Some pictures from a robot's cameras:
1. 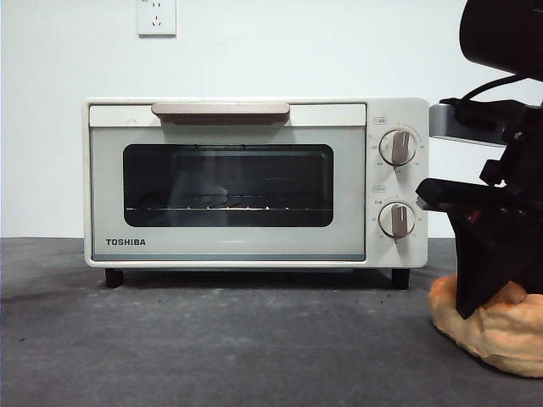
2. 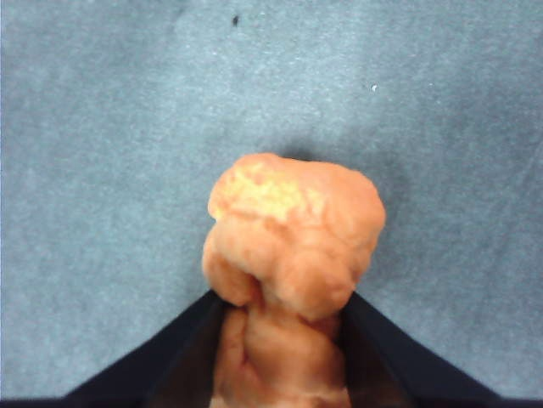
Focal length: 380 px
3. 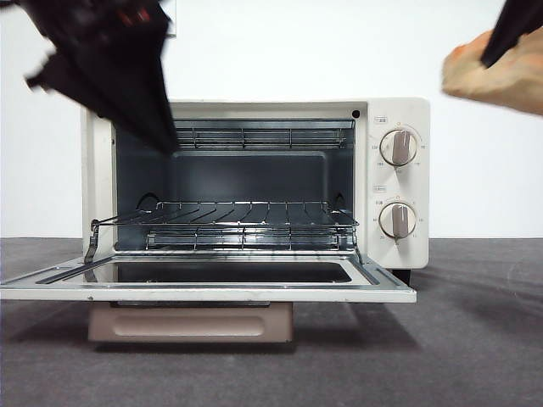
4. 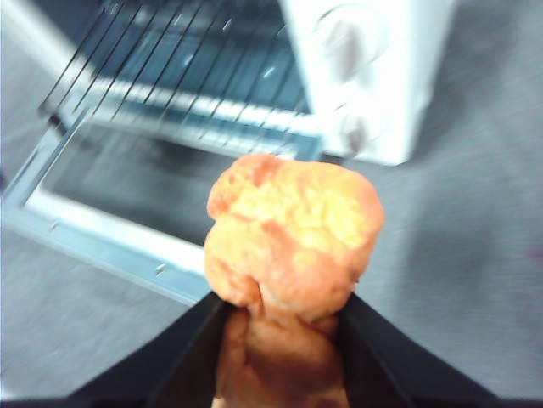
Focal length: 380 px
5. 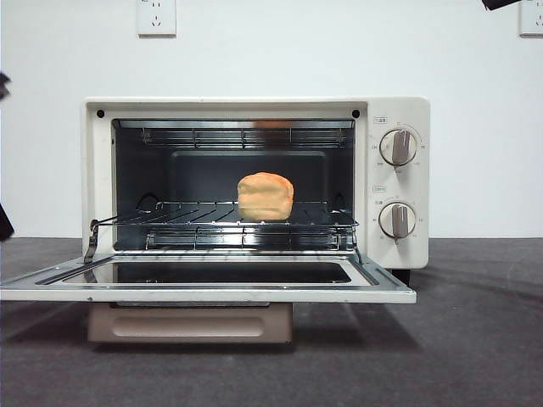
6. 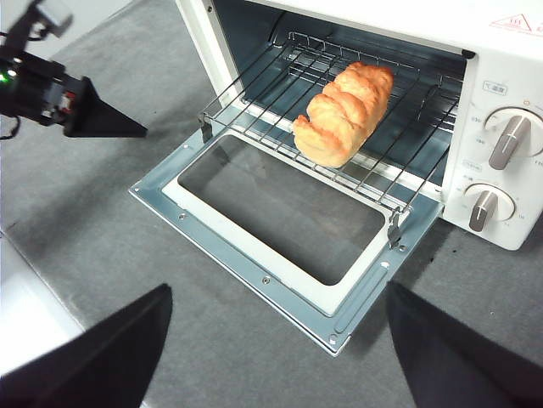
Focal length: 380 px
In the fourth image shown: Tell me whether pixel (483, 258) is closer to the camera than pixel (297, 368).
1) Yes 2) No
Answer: 2)
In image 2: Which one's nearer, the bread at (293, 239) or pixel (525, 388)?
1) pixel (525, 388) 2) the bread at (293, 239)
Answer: 2)
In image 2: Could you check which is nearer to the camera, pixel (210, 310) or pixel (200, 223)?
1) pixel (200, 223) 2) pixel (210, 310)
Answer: 2)
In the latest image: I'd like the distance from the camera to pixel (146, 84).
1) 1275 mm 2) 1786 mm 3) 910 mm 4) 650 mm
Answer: 4)
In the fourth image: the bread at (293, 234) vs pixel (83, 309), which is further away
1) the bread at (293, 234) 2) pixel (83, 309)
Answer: 2)
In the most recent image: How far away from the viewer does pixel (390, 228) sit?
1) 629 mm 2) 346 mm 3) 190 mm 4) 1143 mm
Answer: 2)
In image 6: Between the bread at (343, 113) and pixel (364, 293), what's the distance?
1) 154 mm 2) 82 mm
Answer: 1)
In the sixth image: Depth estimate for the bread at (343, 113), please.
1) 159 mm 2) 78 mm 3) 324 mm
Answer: 3)
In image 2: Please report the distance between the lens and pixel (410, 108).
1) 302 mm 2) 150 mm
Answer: 2)
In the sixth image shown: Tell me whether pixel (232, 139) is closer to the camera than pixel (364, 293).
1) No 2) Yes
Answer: 1)
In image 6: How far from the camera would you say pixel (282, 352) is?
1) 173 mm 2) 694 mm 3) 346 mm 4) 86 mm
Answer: 3)
